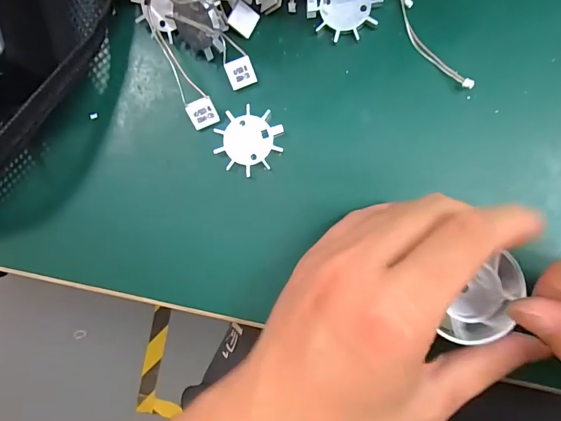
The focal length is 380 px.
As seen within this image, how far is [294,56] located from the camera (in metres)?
0.225

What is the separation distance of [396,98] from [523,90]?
7.0 cm

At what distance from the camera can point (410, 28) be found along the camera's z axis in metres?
0.219

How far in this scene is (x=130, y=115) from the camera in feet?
0.774

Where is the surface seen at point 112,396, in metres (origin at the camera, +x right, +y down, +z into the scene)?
(-0.211, 0.234, 0.477)

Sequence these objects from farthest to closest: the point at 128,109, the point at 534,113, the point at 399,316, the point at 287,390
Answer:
the point at 128,109 > the point at 534,113 > the point at 287,390 > the point at 399,316

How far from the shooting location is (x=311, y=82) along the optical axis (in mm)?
223

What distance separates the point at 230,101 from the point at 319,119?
0.054 metres

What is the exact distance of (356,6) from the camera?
8.54 inches

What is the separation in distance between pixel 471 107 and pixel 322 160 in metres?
0.089

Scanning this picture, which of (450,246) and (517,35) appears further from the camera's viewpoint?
(517,35)

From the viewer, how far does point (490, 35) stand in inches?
8.47

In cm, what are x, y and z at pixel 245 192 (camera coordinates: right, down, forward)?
(-2.1, -1.1, 22.5)

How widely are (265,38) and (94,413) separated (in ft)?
1.534

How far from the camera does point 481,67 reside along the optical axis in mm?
215

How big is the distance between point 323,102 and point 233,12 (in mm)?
74

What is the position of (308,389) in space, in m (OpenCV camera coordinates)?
(0.011, 0.070, 0.149)

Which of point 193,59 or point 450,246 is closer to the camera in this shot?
point 450,246

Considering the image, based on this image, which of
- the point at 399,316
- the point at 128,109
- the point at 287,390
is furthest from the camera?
the point at 128,109

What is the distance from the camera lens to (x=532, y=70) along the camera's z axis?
213mm

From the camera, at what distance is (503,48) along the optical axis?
0.215 metres

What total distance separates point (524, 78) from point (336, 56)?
106mm

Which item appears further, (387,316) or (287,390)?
(287,390)
